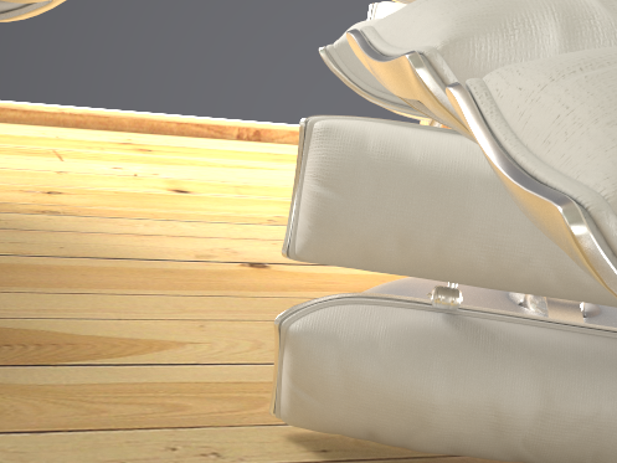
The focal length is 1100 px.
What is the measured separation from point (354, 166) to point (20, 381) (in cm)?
41

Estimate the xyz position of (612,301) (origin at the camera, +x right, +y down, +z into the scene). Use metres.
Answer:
(0.25, 0.06, 0.90)

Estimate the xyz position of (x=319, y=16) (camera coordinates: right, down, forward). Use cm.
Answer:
(2, -51, 257)

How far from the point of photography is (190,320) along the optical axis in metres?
1.31

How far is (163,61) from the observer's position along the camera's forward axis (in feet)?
8.19

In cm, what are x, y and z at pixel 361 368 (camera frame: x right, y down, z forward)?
(5, 11, 95)

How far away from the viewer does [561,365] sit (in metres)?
0.94

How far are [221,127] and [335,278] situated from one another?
1.08 m

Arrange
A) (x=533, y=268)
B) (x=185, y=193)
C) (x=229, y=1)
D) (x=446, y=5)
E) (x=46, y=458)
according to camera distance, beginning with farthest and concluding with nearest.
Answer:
(x=229, y=1) → (x=185, y=193) → (x=46, y=458) → (x=533, y=268) → (x=446, y=5)

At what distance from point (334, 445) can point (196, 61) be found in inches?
64.0

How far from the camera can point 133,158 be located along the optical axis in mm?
2207

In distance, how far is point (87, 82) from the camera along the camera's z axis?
2.46 meters

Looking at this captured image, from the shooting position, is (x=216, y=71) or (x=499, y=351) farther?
(x=216, y=71)

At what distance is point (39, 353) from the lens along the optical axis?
1.16m

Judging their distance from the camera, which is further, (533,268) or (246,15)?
(246,15)

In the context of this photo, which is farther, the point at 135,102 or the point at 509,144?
the point at 135,102

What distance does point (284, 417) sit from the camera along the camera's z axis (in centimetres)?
102

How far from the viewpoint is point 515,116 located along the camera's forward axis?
1.15 feet

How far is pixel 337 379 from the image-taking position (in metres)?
0.95

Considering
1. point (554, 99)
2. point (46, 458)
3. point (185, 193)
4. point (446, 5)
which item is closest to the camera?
point (554, 99)

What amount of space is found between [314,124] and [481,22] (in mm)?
475

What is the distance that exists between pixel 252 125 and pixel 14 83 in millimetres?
535

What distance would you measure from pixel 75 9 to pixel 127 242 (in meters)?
0.98
